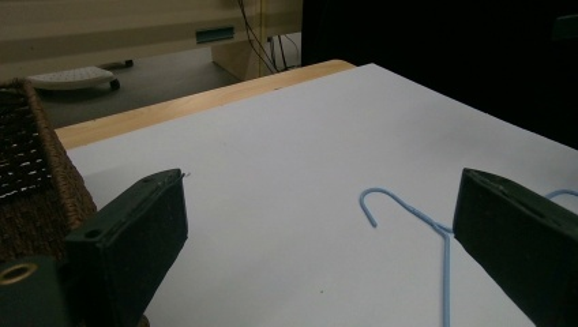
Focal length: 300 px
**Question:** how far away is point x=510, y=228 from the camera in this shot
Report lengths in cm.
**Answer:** 7.2

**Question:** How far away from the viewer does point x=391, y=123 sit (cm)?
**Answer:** 48.6

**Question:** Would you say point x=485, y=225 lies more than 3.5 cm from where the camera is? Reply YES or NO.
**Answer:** YES

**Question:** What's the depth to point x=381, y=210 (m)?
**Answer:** 0.334

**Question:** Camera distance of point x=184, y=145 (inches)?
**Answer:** 15.6

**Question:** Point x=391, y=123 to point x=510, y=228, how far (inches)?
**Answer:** 17.2

